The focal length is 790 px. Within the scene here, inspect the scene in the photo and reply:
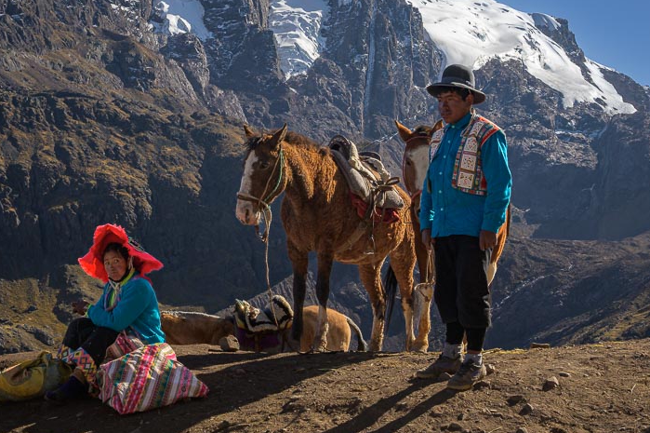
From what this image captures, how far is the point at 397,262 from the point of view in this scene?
13.9 meters

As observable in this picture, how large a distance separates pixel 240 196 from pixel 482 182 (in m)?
3.62

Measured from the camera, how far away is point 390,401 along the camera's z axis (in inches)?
313

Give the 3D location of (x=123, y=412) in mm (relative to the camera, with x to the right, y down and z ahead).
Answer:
(-2067, 2007, 8082)

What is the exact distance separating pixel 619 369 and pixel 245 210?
485cm

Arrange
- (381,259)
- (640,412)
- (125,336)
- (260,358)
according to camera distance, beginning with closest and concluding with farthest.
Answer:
(640,412), (125,336), (260,358), (381,259)

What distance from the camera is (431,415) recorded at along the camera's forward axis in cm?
746

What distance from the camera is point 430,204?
855cm

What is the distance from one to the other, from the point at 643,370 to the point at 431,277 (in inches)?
159

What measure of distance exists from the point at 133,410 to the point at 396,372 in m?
2.96

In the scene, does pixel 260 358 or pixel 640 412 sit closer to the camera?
pixel 640 412

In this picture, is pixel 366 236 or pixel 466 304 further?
pixel 366 236

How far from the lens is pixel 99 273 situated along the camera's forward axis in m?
9.39

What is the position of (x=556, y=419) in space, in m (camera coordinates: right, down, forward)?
(2.10, 1.84, 7.30)

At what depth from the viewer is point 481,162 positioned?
7.93 metres

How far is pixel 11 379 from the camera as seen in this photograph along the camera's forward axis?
8680 millimetres

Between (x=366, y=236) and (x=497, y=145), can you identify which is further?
(x=366, y=236)

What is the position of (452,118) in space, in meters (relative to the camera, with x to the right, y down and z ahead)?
(1.32, -1.01, 8.16)

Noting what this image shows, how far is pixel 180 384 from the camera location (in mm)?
8511

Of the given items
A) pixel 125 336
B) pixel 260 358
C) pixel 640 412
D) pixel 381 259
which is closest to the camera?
pixel 640 412

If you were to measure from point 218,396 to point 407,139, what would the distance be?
6.28 m

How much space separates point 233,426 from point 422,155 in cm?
643

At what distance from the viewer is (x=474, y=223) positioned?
7.89 metres
